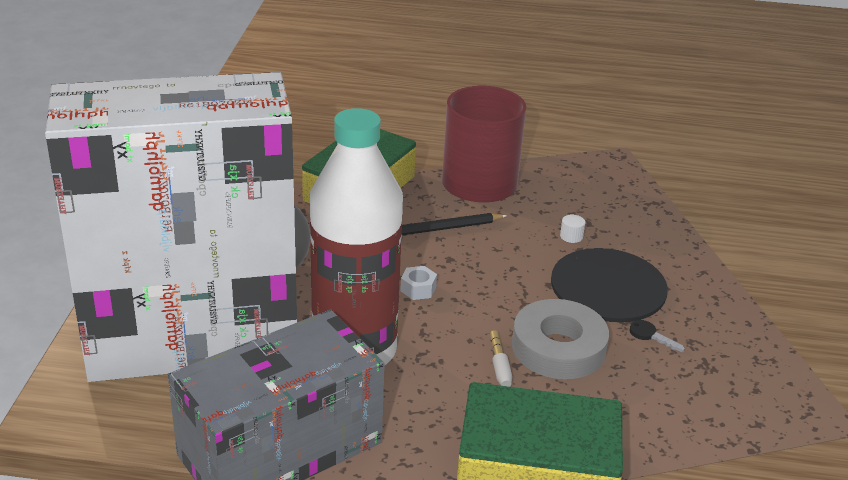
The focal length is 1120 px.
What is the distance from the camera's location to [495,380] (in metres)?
0.816

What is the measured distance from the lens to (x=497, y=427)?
72.4 cm

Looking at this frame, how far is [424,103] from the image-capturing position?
116.1 centimetres

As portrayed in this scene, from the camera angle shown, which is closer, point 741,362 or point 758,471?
point 758,471

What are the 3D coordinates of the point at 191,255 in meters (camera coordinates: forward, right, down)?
(0.751, -0.156, 0.010)

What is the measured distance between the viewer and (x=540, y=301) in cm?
86.4

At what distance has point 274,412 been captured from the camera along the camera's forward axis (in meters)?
0.678

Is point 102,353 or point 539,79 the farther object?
point 539,79

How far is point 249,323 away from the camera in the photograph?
31.27 inches

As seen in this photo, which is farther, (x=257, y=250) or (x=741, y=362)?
(x=741, y=362)

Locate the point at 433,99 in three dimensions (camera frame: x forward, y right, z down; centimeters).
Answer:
(116.9, 1.0, -14.7)

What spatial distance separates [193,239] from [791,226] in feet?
1.797

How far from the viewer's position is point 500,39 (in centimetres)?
129.7

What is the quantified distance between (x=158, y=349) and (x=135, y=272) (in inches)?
2.74

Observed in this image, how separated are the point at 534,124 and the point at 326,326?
1.522ft

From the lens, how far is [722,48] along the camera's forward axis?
1.304 m

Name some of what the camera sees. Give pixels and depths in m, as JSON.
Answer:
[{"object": "coaster", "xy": [610, 283], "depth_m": 0.912}]

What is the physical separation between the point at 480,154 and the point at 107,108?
14.68 inches
